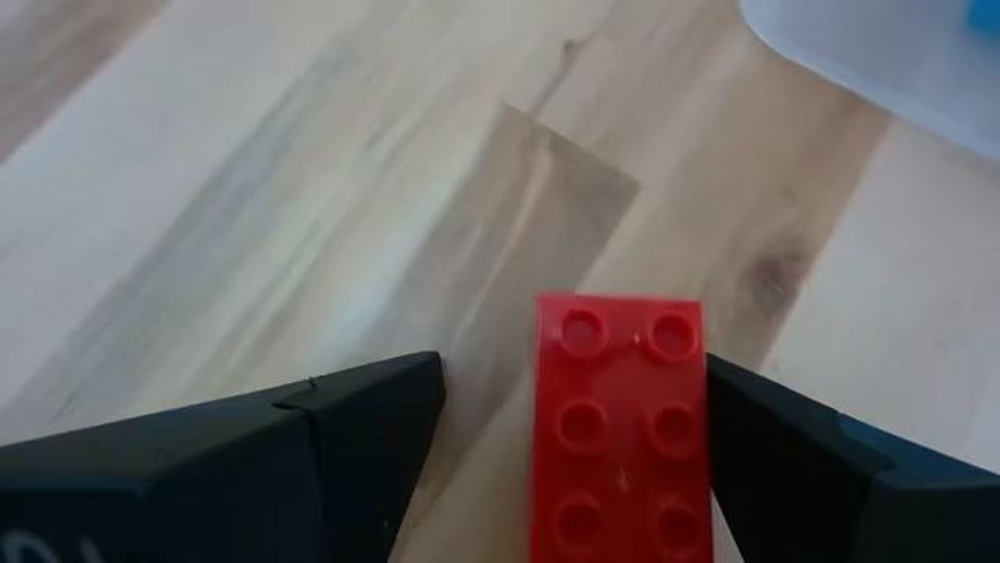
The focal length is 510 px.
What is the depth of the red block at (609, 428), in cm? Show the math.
True size ≈ 3.0 cm
Opposite edges: (535, 428), (705, 428)
Size in pixels = 705 − 535 = 170 px
Distance from the camera = focal length × true size / size in pixels = 510 × 3.0 / 170 = 9.0 cm
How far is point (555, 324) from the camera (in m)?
0.096
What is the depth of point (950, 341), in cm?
11.6
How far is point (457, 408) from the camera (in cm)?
11.2
